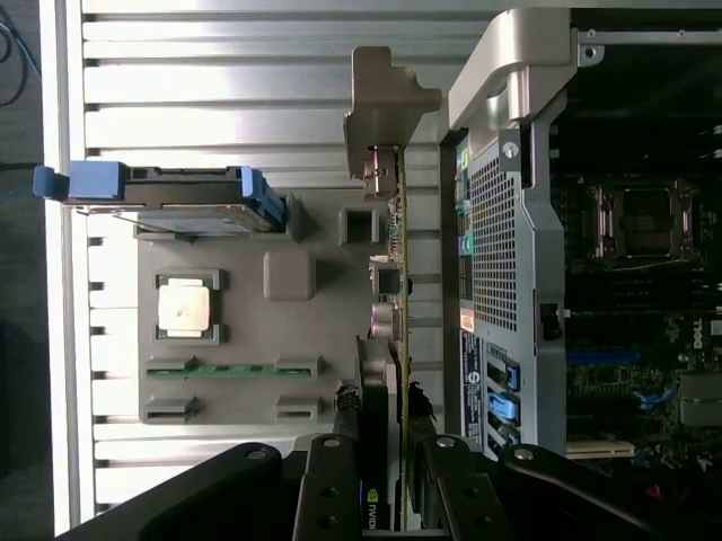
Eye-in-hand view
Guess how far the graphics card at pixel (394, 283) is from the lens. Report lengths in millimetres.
approx. 149 mm

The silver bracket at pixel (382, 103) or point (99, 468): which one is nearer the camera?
the silver bracket at pixel (382, 103)

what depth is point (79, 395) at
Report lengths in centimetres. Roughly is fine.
approx. 40 cm

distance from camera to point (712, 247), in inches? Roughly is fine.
approx. 15 in

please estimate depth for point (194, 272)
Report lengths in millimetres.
approx. 381 mm

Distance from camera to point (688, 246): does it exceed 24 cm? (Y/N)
Y

